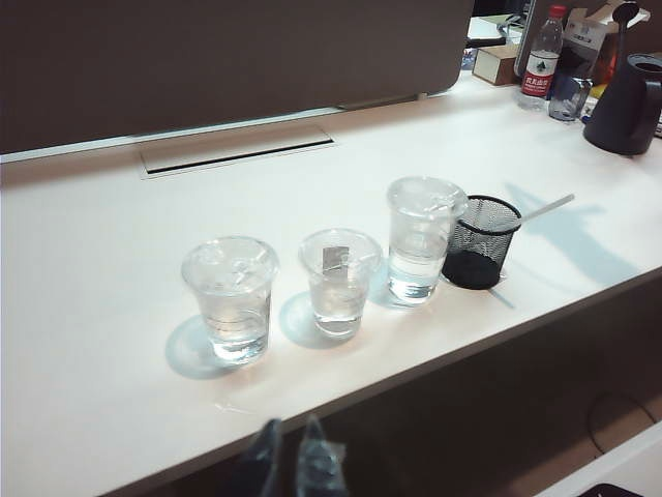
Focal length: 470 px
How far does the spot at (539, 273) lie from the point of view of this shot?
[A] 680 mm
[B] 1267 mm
[A]
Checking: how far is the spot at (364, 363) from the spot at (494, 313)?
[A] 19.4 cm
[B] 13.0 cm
[A]
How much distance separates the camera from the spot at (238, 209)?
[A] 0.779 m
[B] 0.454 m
[A]
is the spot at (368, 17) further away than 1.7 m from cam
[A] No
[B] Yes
[A]
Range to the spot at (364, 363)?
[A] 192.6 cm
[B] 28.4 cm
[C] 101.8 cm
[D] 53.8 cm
[D]
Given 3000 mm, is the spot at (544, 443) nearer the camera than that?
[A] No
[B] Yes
[B]
